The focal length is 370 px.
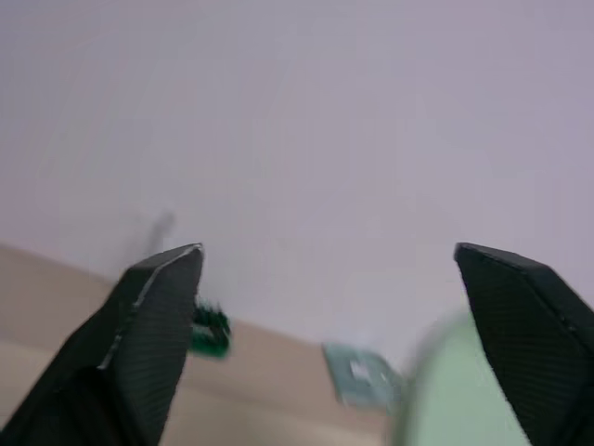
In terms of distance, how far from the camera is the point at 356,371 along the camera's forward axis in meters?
0.67

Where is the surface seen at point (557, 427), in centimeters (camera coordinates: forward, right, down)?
(6.4, 4.6, 3.6)

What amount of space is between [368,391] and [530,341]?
24.68 inches

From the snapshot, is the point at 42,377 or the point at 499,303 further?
the point at 499,303

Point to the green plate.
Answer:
(445, 391)

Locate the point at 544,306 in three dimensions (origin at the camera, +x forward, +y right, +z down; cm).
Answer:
(6.6, 4.5, 1.5)

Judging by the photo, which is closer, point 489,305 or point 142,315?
point 142,315

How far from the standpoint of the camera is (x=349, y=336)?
73.9 centimetres

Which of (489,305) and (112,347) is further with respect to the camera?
(489,305)

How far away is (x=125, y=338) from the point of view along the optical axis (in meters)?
0.06

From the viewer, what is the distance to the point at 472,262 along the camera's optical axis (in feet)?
0.31

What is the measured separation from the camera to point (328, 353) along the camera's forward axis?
0.71 metres

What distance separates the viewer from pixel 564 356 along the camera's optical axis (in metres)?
0.06

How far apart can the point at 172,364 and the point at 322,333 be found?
67.9cm

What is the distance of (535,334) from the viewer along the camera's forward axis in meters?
0.07

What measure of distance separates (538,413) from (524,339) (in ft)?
0.04

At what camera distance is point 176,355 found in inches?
3.17
